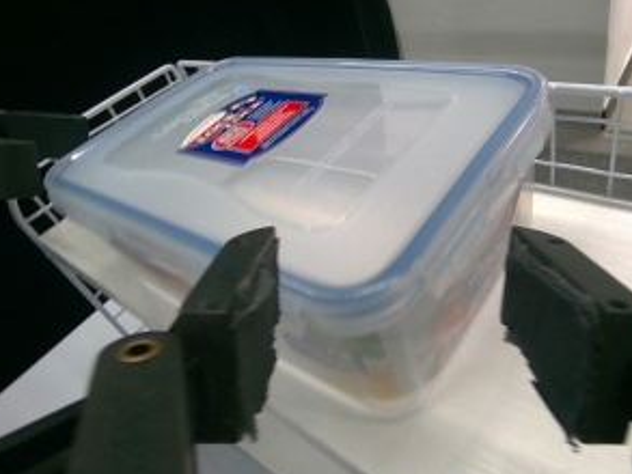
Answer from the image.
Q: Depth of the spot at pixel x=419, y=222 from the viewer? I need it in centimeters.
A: Roughly 12.4 cm
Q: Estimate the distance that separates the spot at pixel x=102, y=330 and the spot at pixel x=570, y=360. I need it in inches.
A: Roughly 22.3 in
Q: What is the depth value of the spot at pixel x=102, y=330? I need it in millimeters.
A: Roughly 556 mm
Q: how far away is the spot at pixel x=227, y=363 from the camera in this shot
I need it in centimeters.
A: Roughly 7.4 cm
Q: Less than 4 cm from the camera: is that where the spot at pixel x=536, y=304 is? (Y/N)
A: N
